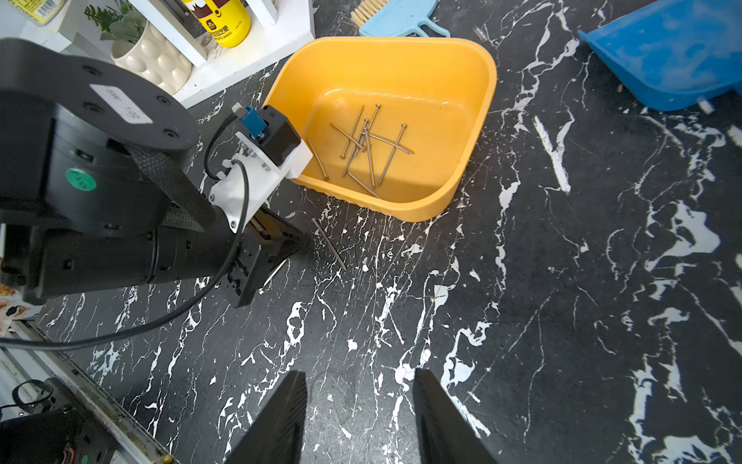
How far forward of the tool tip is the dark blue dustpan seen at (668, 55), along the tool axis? 21.3 centimeters.
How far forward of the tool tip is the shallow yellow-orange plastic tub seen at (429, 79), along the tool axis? 26.4 centimeters.
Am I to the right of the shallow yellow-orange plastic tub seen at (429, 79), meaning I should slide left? No.
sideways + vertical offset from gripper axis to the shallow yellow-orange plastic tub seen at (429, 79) Right: 7.4 centimeters; up: 10.2 centimeters.
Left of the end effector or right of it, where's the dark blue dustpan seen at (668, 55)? Right.
